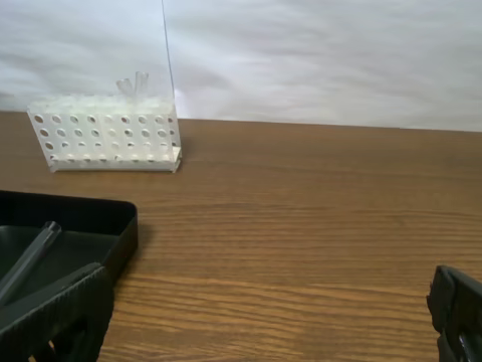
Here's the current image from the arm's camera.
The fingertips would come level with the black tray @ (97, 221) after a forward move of eight inches.
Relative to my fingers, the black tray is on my left.
